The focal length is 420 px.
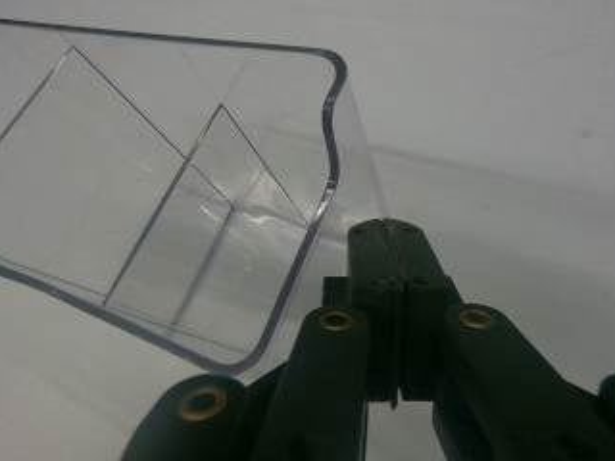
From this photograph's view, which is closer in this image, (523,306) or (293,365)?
(293,365)

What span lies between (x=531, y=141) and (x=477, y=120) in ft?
0.082

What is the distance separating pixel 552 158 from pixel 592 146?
0.052 feet

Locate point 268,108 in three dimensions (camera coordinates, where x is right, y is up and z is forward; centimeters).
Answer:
(-2.0, 6.5, 22.3)

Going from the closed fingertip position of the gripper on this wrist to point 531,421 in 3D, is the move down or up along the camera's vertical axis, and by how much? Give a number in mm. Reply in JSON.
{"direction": "down", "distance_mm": 17}

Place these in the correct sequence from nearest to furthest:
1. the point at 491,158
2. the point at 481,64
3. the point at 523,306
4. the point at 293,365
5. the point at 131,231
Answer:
the point at 293,365 < the point at 523,306 < the point at 491,158 < the point at 481,64 < the point at 131,231

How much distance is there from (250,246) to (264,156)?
0.048 metres

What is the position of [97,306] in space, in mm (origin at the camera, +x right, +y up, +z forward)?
(-100, -36, 208)

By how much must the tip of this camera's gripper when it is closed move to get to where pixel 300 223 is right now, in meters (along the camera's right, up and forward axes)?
(-0.021, 0.009, 0.079)

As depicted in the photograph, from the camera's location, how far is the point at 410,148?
0.186 metres

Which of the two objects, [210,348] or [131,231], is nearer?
[210,348]

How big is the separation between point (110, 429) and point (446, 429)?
15.9 centimetres

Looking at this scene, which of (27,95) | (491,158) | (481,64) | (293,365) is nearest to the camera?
(293,365)

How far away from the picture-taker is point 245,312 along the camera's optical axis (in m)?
0.180

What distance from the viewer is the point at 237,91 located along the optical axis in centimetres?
23.6

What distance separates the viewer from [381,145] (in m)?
0.191

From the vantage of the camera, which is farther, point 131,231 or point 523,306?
point 131,231

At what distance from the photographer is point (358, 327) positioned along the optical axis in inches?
2.74

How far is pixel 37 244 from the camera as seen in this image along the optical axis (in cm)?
23.9

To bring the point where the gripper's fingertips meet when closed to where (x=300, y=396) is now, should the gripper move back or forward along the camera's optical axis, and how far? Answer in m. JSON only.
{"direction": "back", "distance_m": 0.055}

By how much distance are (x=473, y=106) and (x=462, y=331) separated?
147 millimetres

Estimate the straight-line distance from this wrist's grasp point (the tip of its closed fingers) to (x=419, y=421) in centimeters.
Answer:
6.9

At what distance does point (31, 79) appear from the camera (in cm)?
31.3

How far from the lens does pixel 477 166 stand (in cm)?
17.1

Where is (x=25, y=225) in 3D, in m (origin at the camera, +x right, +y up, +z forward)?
(-0.158, 0.003, 0.248)

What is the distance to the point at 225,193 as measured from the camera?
0.691 feet
